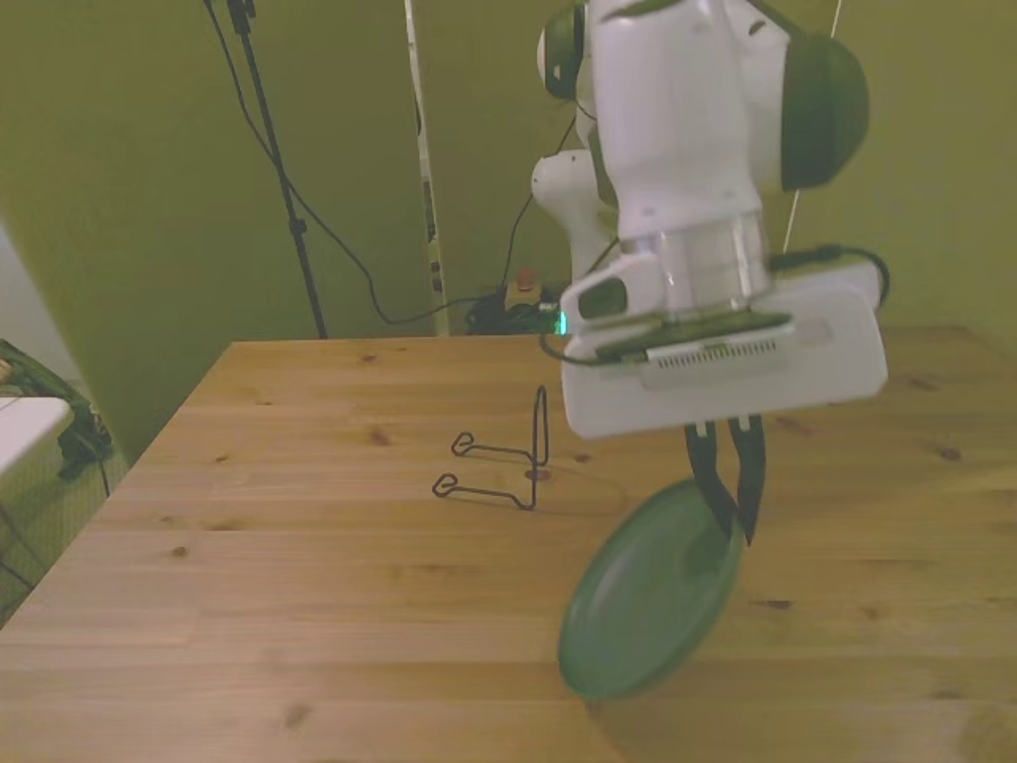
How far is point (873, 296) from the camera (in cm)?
35.8
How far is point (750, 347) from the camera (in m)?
0.381
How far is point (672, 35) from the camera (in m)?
0.320
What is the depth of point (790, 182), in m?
0.421
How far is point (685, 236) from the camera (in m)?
0.344
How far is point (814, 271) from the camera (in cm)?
37.2
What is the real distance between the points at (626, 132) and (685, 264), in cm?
7.9
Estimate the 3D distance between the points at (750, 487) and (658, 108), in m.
0.243
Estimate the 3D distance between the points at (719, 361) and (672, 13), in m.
0.194
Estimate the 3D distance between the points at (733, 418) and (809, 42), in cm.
24.3
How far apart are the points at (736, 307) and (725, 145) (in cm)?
9.2
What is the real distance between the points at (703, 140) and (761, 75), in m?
0.108
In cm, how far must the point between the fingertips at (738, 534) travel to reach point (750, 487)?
4.4
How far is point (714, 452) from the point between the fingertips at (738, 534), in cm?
7.0
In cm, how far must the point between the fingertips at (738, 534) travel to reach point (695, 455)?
7.2
